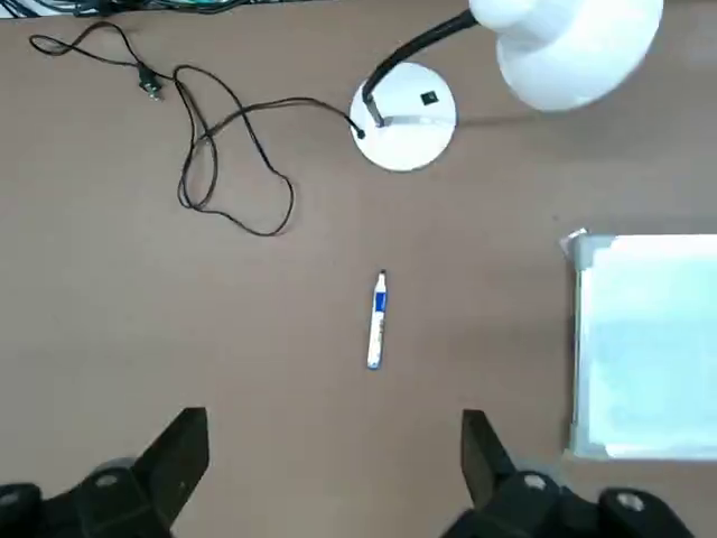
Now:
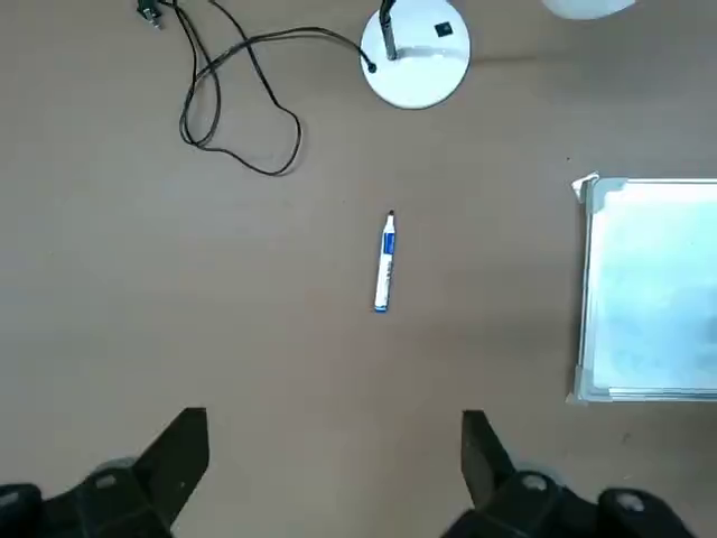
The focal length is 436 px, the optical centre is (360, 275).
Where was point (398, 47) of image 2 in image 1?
[384, 116]
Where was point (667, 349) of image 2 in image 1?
[663, 406]
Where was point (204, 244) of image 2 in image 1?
[201, 303]
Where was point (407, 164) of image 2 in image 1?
[397, 224]
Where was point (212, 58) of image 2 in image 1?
[209, 126]
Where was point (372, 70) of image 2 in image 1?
[361, 136]
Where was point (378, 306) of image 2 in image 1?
[370, 363]
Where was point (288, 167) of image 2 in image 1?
[282, 228]
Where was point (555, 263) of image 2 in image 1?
[546, 320]
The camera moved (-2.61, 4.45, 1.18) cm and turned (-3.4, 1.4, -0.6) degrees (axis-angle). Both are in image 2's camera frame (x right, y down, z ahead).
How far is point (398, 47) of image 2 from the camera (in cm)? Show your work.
Match in image 1: (384, 116)
Lens distortion: small
Corrected for the turn = (384, 116) rotated by (3.4, -1.4, 0.6) degrees = (376, 86)
Disparity in y = 86 - 47 = 39 px
Pixels from centre = 86 - 275 = -189 px
Depth = (focal length · move down - pixels from centre · move ahead) / disparity = (436 · 4.45 - (-189) · 1.18) / 39 = (1940.2 - (-223.02)) / 39 = 2163.22 / 39 = 55.5 cm
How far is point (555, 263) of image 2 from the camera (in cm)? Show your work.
Match in image 1: (546, 320)
Lens distortion: small
Corrected for the turn = (546, 320) rotated by (3.4, -1.4, 0.6) degrees = (532, 296)
Disparity in y = 296 - 263 = 33 px
Pixels from centre = 296 - 275 = 21 px
Depth = (focal length · move down - pixels from centre · move ahead) / disparity = (436 · 4.45 - 21 · 1.18) / 33 = (1940.2 - 24.78) / 33 = 1915.42 / 33 = 58.0 cm
